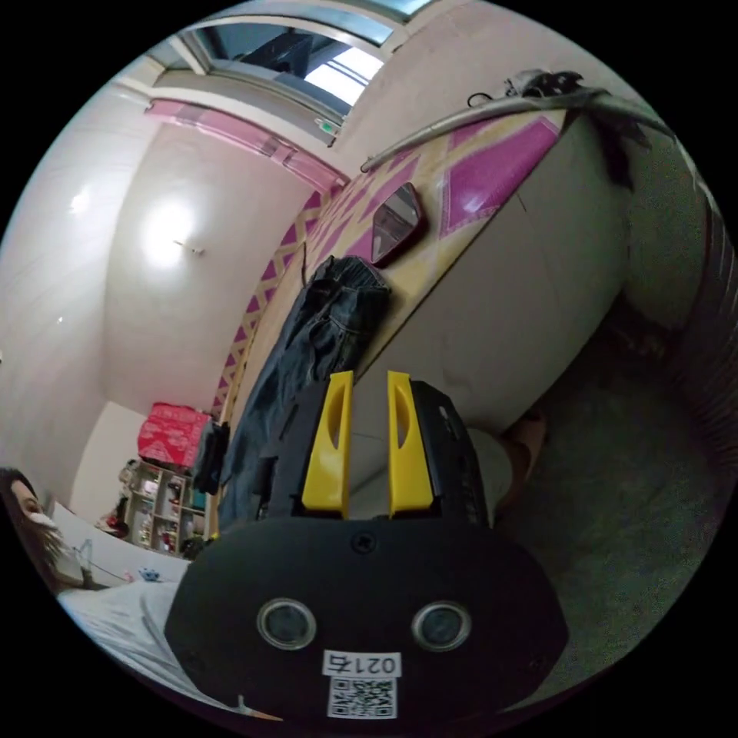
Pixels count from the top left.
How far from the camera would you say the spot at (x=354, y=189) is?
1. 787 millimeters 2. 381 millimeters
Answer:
1
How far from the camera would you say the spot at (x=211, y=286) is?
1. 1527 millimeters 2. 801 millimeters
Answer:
1
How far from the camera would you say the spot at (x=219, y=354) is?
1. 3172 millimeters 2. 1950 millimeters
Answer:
2
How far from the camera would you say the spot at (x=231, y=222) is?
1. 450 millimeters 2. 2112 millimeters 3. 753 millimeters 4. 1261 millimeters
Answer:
4
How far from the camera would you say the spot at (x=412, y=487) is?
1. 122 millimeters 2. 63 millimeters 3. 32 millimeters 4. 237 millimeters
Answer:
2
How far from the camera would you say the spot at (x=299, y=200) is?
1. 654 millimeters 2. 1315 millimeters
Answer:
2
